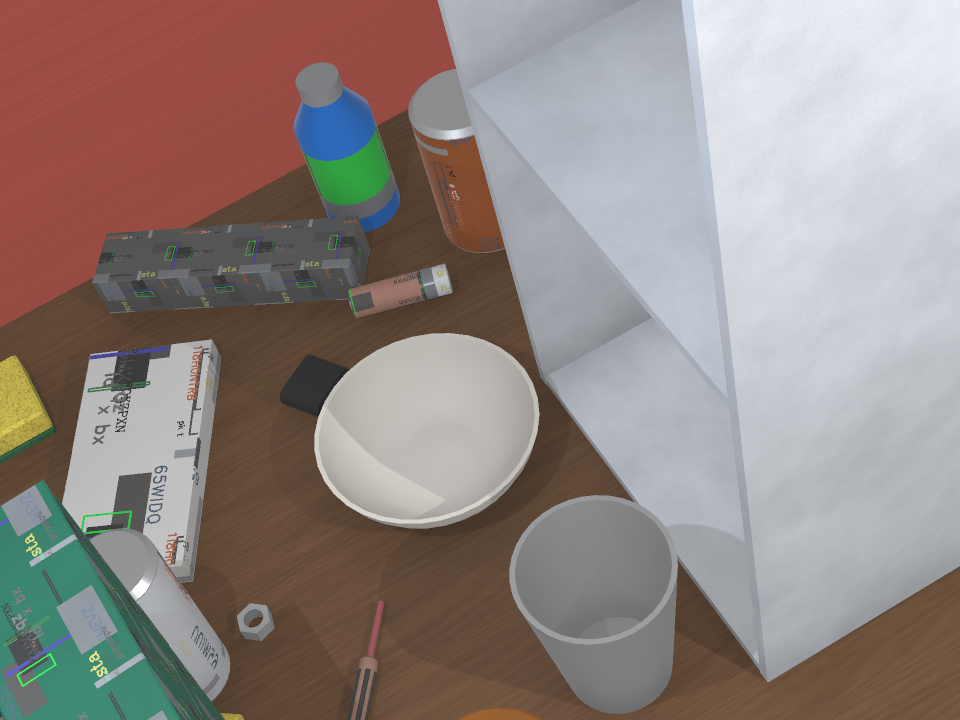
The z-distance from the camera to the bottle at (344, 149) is 1090 mm.
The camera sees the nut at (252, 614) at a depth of 973 mm.
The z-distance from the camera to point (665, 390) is 1011 mm.
